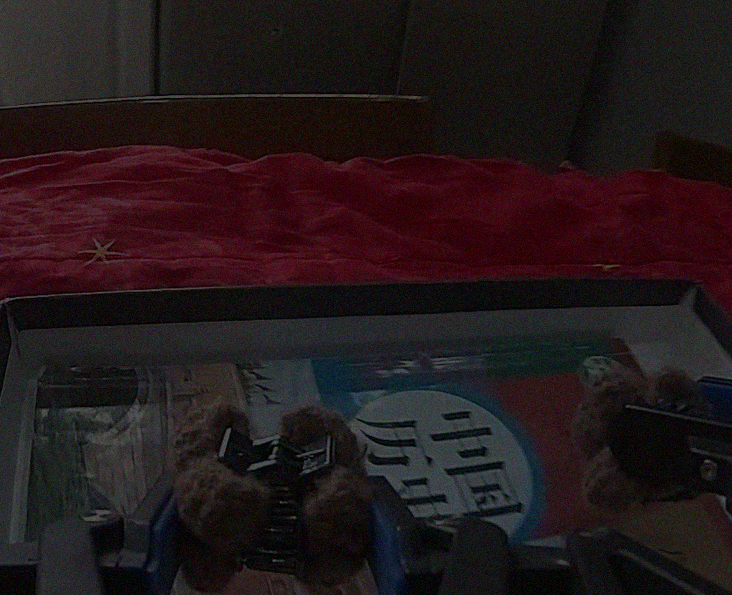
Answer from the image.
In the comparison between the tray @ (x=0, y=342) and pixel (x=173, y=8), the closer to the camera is the tray @ (x=0, y=342).
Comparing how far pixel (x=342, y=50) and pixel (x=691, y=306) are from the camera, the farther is pixel (x=342, y=50).
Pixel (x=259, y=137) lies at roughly 49.1cm from the camera.
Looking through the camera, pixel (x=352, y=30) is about 116.9cm away.
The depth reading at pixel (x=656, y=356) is 30.3cm.
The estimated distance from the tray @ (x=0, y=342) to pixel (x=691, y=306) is 31.4cm.
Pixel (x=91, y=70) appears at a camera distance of 138.9cm.
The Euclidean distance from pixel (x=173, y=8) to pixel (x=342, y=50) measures 32.5cm.
